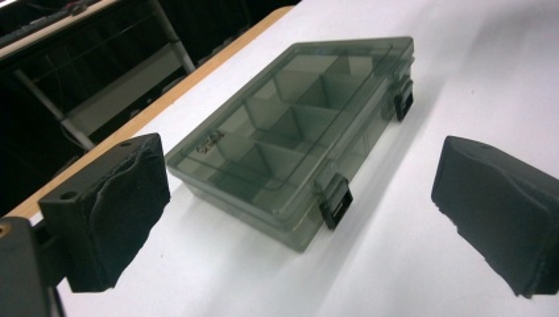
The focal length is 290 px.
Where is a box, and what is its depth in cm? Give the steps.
Position in the image: (297, 132)
Endpoints: (227, 211), (413, 45)
Apparent span = sqrt((413 - 227)^2 + (211 - 45)^2) = 249 px
Physical span: about 20.6 cm
Distance = focal length * physical span / apparent span = 290 * 20.6 / 249 = 24.0 cm
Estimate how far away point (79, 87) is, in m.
1.523
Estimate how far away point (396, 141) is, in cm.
23.5
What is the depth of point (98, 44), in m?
1.510
